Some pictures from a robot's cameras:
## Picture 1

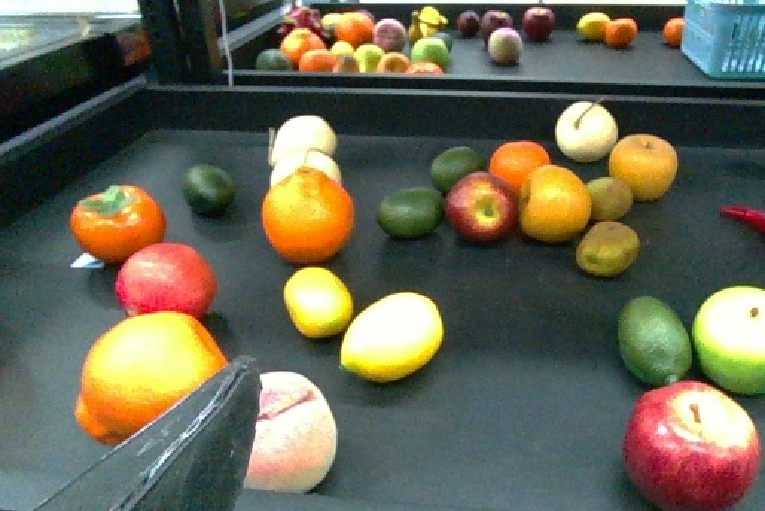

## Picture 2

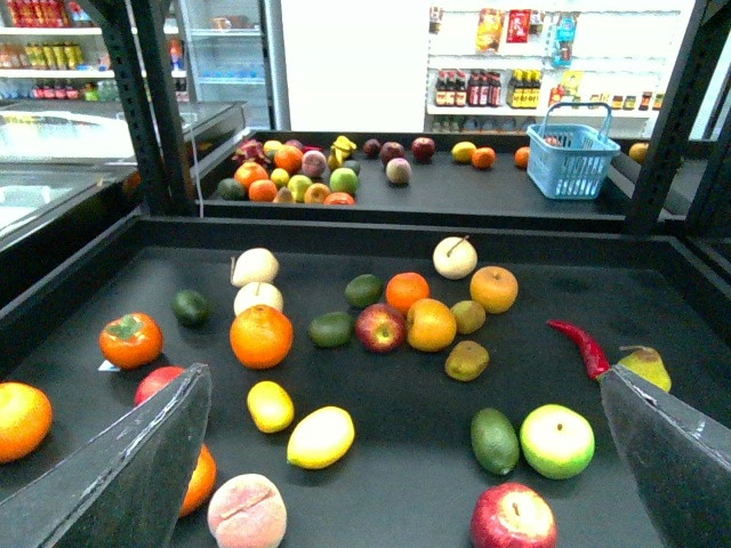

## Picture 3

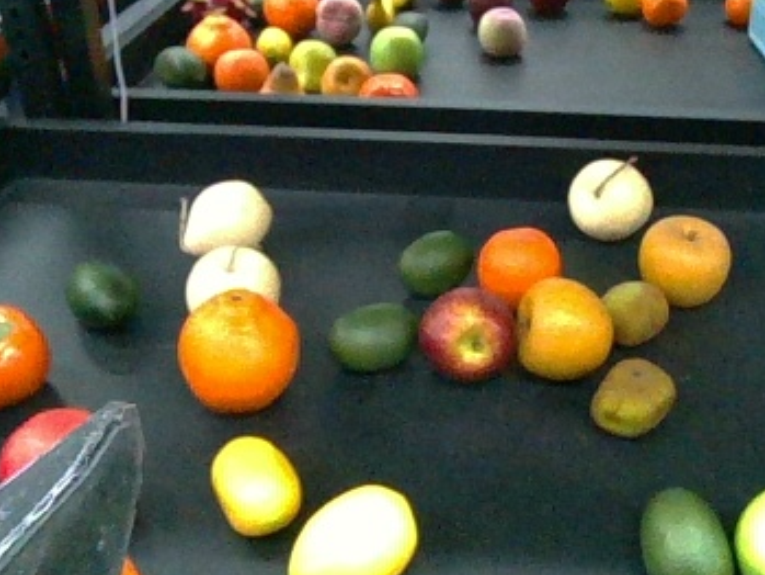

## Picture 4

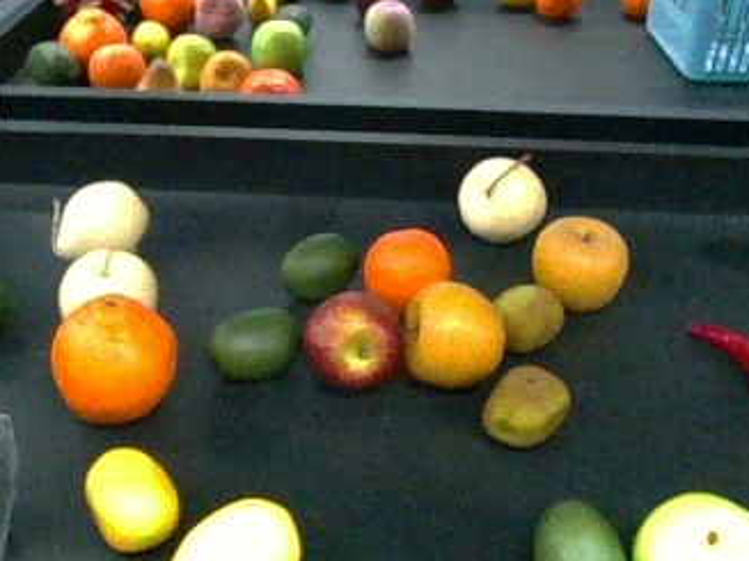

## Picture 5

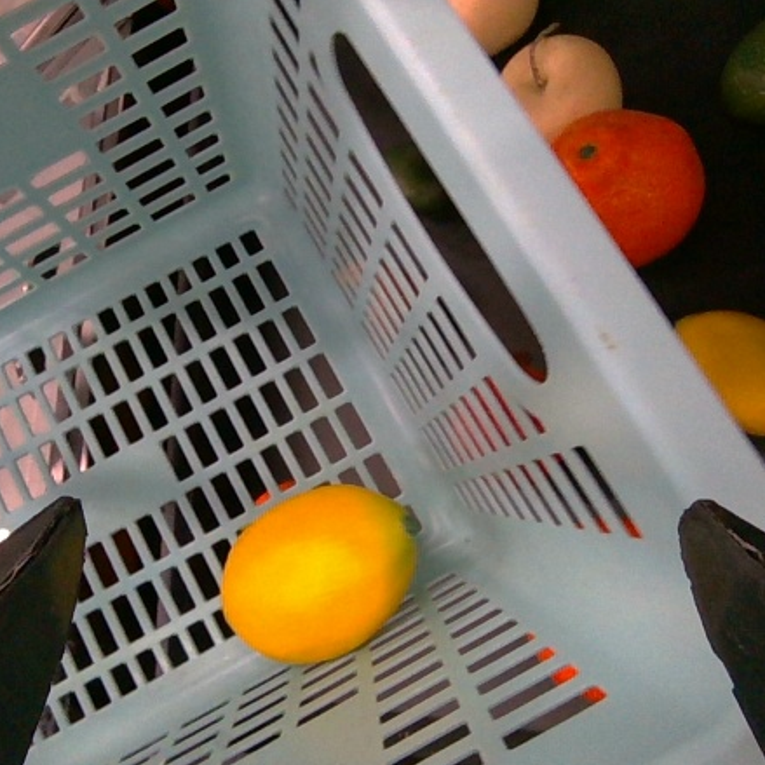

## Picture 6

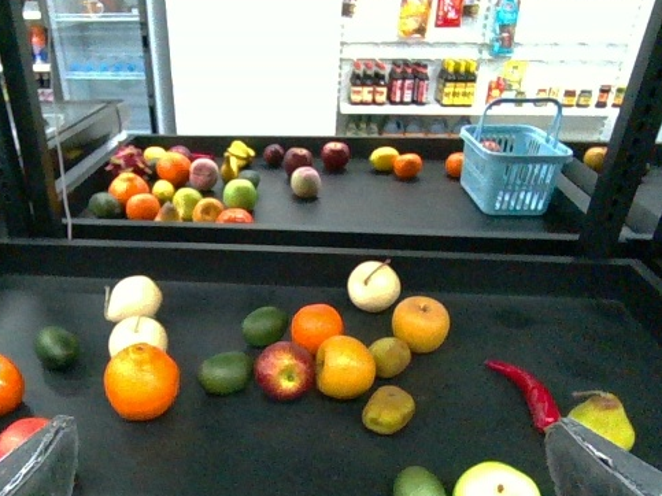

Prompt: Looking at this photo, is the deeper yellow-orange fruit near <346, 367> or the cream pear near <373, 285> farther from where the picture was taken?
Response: cream pear

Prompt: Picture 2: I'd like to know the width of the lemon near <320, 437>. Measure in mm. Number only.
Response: 66

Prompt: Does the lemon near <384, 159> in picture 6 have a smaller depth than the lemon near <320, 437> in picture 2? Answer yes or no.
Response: No.

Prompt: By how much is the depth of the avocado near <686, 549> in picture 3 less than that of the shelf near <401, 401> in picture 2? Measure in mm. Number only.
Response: 109

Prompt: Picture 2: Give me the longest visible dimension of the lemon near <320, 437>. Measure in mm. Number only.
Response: 93

